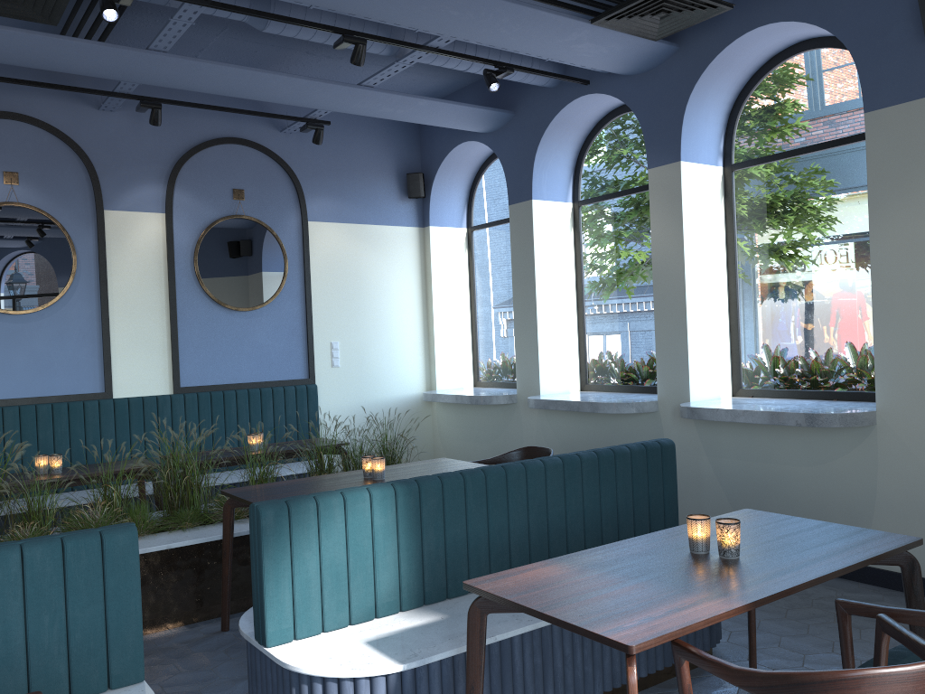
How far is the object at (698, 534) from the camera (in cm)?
268.3
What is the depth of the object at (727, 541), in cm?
260.8
